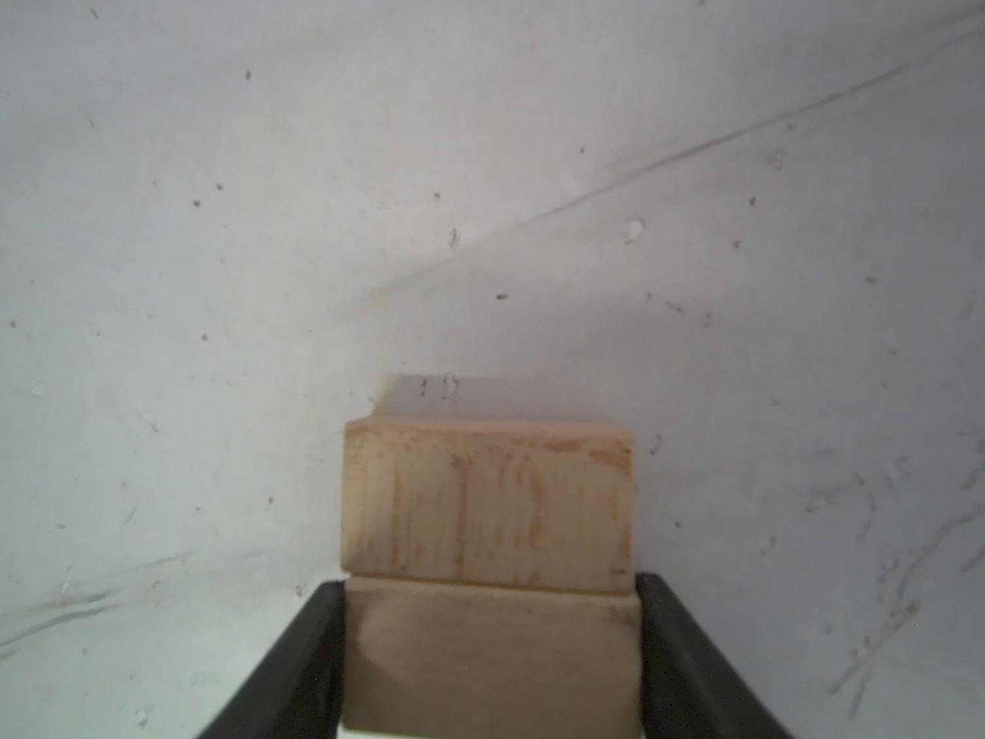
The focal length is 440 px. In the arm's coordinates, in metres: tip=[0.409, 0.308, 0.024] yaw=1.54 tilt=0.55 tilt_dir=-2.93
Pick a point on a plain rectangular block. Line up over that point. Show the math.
Plain rectangular block: at (490, 655)
Where the gripper would land: (489, 606)
Error right in the picture ≈ 0.003 m
Error up in the picture ≈ -0.002 m
Picture right, in the arm's axes = (cos(yaw), sin(yaw)) = (cos(1.54), sin(1.54)) = (0.031, 1.000)
Picture up, in the arm's axes = (-sin(yaw), cos(yaw)) = (-1.000, 0.031)
Move = error right × picture right + error up × picture up = 0.003 × (0.031, 1.000) + (-0.002) × (-1.000, 0.031) = (0.002, 0.003) m
Goal = tip + move = (0.409, 0.308) + (0.002, 0.003) = (0.411, 0.311) m
Distance to move = √(0.002² + 0.003²) = 0.004 m
Lined up to begin with (within 0.02 m)? 0.004 < 0.02, so yes
